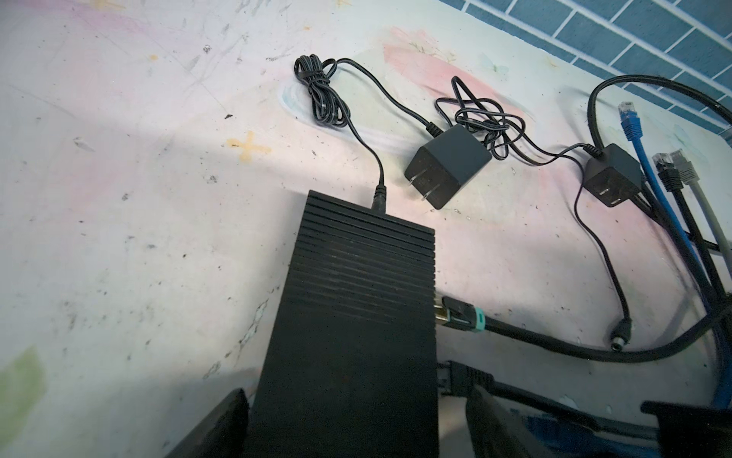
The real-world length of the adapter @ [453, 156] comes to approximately 5.2cm.
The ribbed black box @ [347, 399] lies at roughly 8.5cm from the camera.
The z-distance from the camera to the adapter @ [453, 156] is 16.3cm.
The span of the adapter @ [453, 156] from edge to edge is 3.4cm.
